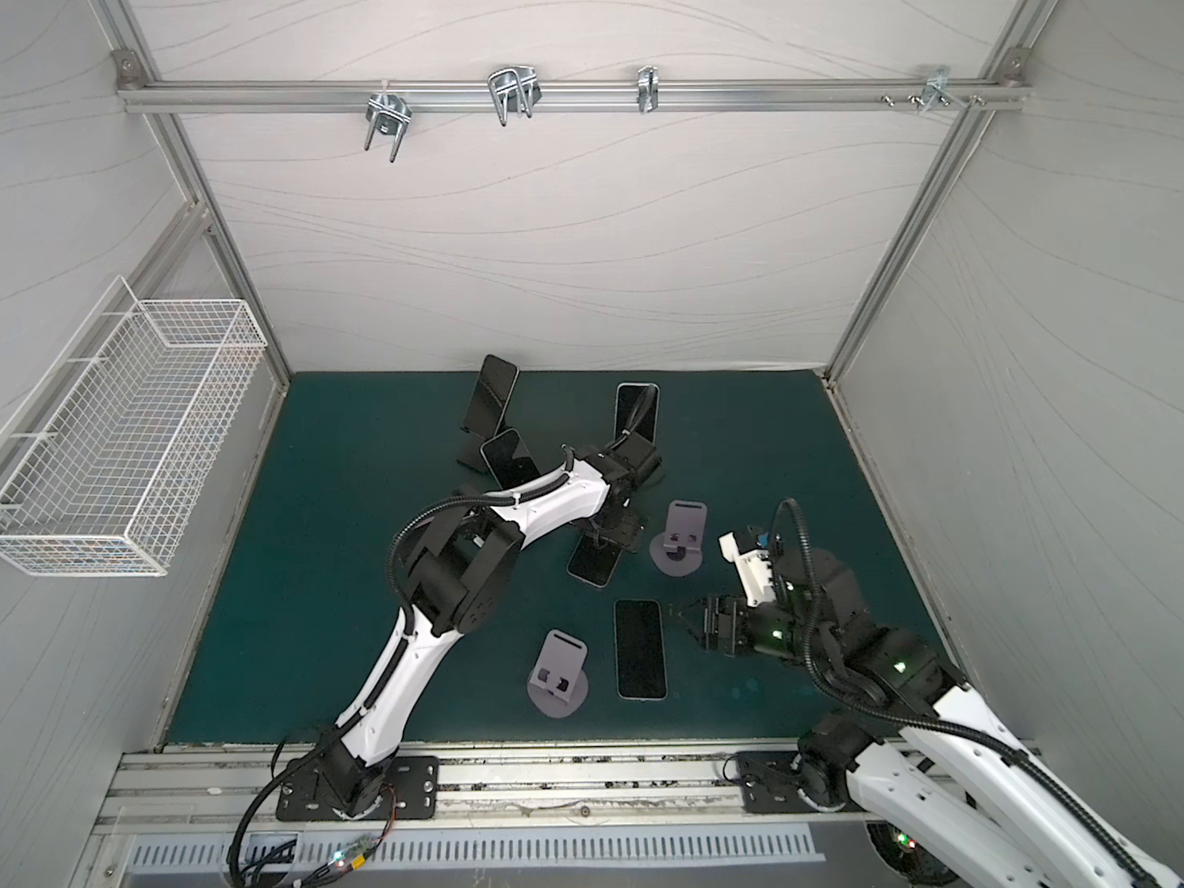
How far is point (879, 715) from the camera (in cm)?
52.7
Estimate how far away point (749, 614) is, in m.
0.672
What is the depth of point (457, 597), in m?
0.577
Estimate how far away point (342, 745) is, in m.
0.647
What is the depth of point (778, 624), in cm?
64.1
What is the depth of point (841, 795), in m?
0.663
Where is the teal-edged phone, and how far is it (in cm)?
(637, 679), 82.7 cm
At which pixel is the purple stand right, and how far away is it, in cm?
(678, 551), 91.8 cm
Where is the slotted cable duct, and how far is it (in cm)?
(772, 839), 72.5 cm
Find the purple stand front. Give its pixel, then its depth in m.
(558, 685), 0.783 m
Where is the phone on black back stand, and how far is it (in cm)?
(490, 387), 138.7 cm
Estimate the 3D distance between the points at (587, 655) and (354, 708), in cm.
30.1
